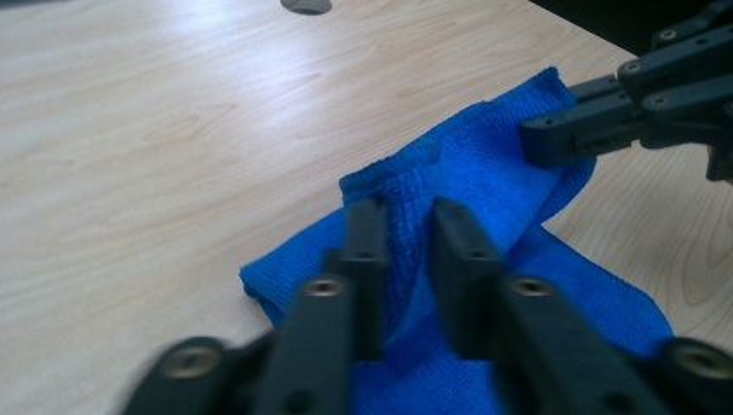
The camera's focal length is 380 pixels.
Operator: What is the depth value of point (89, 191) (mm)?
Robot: It's roughly 198 millimetres from the lens.
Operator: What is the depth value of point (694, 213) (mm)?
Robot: It's roughly 255 millimetres from the lens.
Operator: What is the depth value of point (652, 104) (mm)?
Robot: It's roughly 136 millimetres from the lens.
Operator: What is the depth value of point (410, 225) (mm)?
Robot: It's roughly 104 millimetres from the lens.
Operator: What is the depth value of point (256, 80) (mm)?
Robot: It's roughly 277 millimetres from the lens.
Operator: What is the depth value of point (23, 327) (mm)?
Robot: It's roughly 154 millimetres from the lens.
